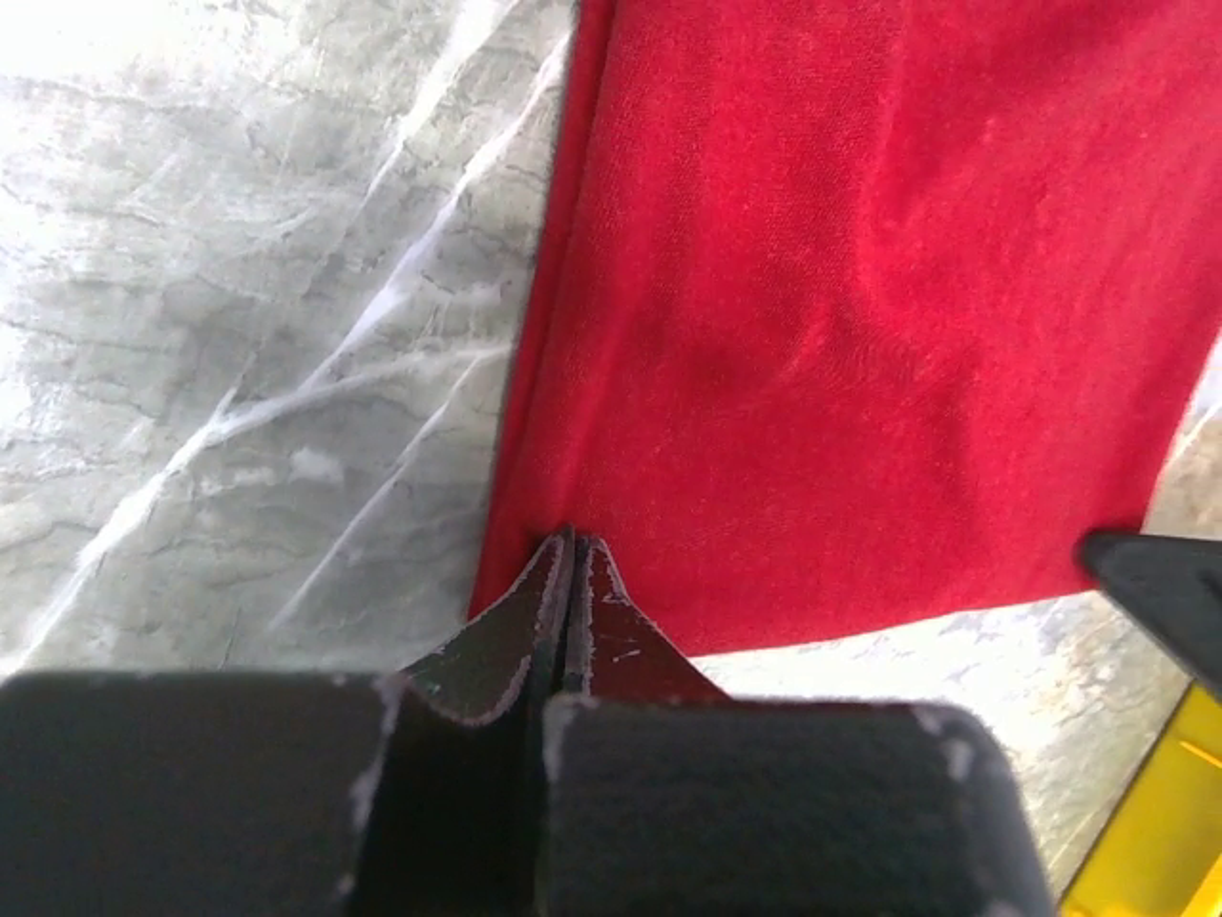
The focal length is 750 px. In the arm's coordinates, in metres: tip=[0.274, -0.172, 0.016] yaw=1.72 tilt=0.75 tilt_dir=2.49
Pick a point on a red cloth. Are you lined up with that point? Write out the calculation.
Red cloth: pixel (867, 335)
Going straight down, the gripper lands at: (569, 544)
Offset right in the image ≈ 0.073 m
Offset up in the image ≈ 0.037 m
Image right, in the arm's axes = (cos(yaw), sin(yaw)) = (cos(1.72), sin(1.72)) = (-0.149, 0.989)
Image up, in the arm's axes = (-sin(yaw), cos(yaw)) = (-0.989, -0.149)
Move = offset right * image right + offset up * image up = 0.073 * (-0.149, 0.989) + 0.037 * (-0.989, -0.149) = (-0.047, 0.067) m
Target = tip + move = (0.274, -0.172) + (-0.047, 0.067) = (0.227, -0.105) m
Length of the move = sqrt((-0.047)^2 + 0.067^2) = 0.082 m
Lined up (within 0.02 m)? 0.082 >= 0.02, so no
